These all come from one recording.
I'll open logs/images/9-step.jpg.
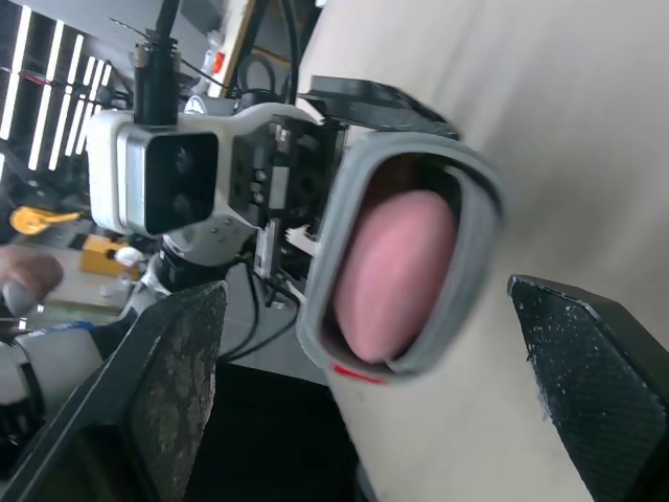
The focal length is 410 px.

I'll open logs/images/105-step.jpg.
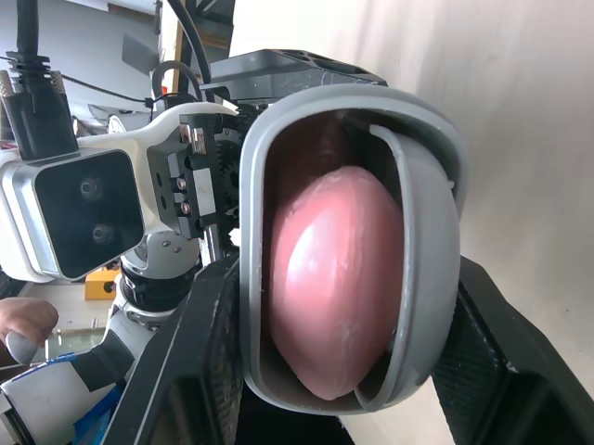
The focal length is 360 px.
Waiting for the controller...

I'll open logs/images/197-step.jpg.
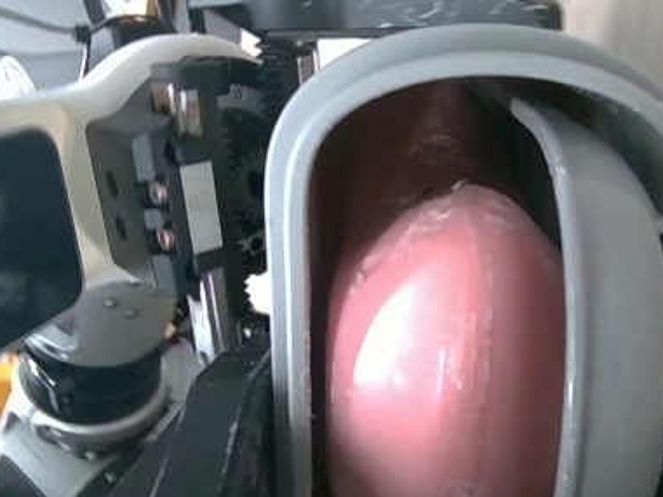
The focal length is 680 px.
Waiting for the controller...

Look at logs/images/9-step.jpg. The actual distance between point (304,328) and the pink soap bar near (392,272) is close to 3cm.
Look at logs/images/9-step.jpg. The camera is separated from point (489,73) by 24cm.
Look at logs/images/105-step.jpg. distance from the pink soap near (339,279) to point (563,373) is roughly 4cm
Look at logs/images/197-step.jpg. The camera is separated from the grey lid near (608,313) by 6cm.
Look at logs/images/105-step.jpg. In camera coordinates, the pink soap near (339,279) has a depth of 6cm.
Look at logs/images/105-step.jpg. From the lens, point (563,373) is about 6cm away.
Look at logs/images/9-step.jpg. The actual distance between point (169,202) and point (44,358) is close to 21cm.
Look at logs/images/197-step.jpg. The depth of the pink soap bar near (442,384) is 6cm.
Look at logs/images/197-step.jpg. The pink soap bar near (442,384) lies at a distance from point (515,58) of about 3cm.
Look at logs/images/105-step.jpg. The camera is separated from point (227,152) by 15cm.
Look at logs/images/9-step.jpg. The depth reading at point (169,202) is 16cm.
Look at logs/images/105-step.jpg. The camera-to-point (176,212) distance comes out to 15cm.
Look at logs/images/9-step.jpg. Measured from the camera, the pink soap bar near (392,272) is 9cm away.
